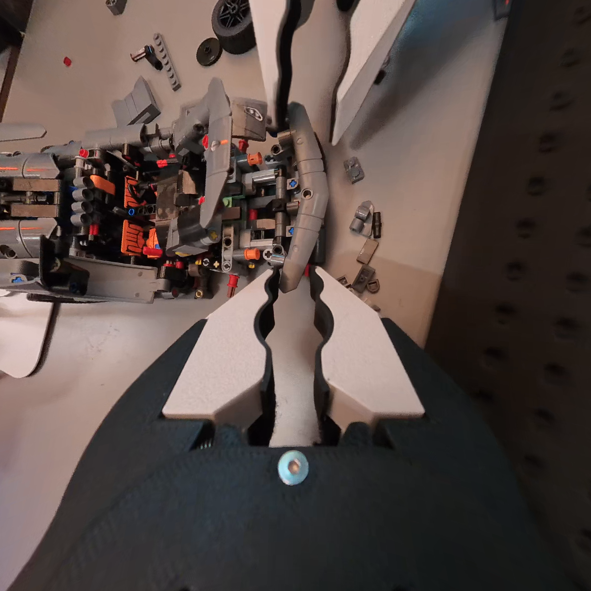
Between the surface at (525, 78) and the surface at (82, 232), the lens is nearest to the surface at (525, 78).
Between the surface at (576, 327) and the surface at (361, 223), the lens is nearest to the surface at (576, 327).
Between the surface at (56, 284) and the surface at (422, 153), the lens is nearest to the surface at (56, 284).
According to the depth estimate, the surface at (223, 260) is 0.16 m from the camera.
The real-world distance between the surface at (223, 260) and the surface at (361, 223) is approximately 0.09 m.
